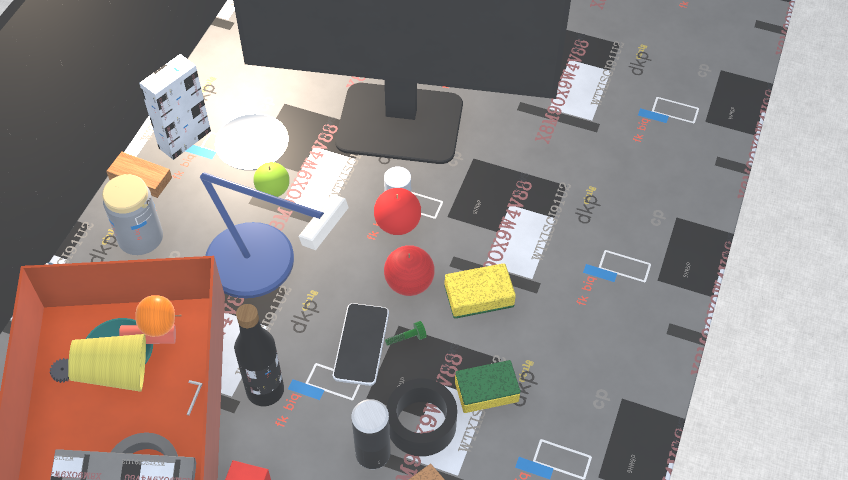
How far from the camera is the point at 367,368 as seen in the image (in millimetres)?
1773

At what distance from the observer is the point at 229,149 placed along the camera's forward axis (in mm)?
2029

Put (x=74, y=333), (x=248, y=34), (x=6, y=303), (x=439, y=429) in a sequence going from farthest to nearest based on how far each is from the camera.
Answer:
(x=6, y=303)
(x=248, y=34)
(x=74, y=333)
(x=439, y=429)

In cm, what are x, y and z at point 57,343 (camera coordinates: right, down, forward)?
(-59.0, 16.7, 180.2)

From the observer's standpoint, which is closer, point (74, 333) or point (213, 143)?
point (74, 333)

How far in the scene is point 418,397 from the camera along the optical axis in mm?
1736

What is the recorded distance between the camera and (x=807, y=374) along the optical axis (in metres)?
2.824

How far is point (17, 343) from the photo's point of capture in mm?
1698

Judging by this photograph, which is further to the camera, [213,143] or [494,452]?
[213,143]

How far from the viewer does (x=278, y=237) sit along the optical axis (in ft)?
6.252

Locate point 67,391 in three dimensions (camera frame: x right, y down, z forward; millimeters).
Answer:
(-559, 237, 1753)

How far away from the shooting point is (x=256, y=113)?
204.9cm

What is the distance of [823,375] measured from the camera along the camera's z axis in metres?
2.823

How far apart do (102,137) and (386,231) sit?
0.774 meters

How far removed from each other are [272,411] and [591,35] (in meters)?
0.996

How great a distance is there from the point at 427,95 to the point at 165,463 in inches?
33.77

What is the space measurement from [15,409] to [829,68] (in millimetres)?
2671

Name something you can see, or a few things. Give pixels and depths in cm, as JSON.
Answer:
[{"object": "sponge", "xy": [479, 290], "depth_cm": 182.5}, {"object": "can", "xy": [371, 433], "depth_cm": 157.8}]
